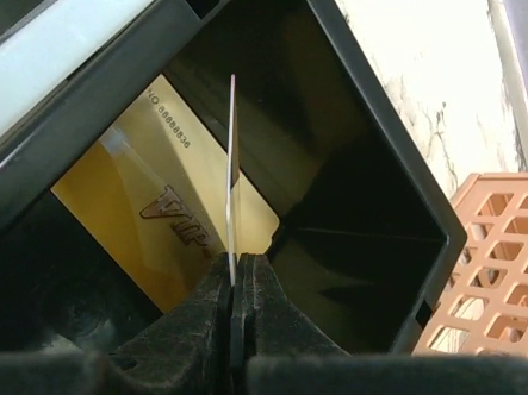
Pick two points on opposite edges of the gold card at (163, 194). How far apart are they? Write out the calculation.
Actual size ~ 5.8 cm
Opposite edges: (105, 249), (218, 143)
Size in the image = sqrt((218 - 105)**2 + (249 - 143)**2) = 155 px
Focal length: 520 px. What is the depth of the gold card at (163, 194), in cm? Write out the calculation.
Depth = focal length * actual size / size in the image = 520 * 5.8 / 155 = 19.5 cm
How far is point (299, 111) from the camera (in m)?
0.161
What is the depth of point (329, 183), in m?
0.181
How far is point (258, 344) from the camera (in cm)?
8.3
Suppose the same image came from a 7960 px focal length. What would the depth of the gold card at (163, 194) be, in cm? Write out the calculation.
Depth = focal length * actual size / size in the image = 7960 * 5.8 / 155 = 297.9 cm
